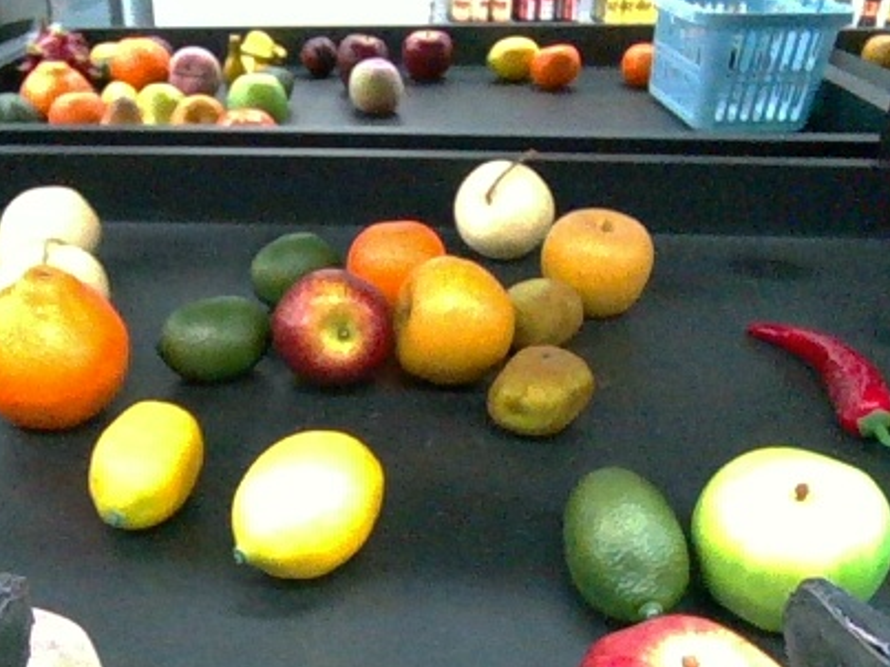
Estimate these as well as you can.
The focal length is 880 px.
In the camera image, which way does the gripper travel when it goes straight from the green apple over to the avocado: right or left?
Left
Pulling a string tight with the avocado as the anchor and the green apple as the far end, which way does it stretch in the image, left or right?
Right
